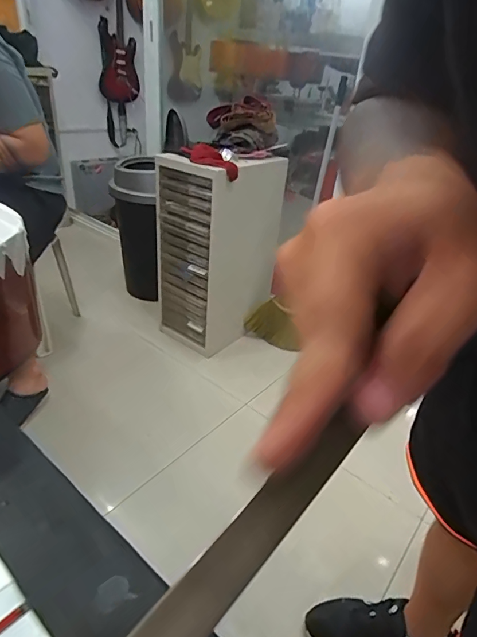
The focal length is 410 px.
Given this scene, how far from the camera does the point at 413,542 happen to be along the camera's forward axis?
1.032 meters

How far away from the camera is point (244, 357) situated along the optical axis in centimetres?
175.3

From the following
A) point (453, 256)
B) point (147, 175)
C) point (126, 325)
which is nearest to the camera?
point (453, 256)

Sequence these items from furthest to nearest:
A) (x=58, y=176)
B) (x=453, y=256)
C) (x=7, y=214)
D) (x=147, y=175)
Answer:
(x=147, y=175) > (x=58, y=176) > (x=7, y=214) > (x=453, y=256)

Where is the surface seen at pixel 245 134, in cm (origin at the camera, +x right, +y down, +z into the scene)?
(2.3, -62.9, 140.4)

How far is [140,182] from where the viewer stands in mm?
1660

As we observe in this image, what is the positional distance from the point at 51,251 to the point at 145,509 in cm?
98.0

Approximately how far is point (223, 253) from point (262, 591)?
104.3 centimetres

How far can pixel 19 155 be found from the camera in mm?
1172

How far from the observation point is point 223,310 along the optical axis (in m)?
1.600

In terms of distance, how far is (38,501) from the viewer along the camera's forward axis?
234 millimetres

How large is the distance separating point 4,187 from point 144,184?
579 millimetres

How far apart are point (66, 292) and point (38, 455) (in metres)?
1.606

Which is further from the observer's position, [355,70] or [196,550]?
[355,70]

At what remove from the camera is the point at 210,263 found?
4.793ft

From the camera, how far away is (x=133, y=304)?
2079 mm

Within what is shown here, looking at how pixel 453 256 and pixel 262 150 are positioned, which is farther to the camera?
pixel 262 150

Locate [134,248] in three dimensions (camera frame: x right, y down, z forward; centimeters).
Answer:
(-44.7, -29.9, 176.2)

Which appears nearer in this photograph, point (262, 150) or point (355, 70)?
point (355, 70)

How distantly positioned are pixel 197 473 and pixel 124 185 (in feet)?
3.767

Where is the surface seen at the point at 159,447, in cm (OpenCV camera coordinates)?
(-31.1, 50.8, 161.8)

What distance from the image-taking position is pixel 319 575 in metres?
1.024

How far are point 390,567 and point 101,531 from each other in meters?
1.036
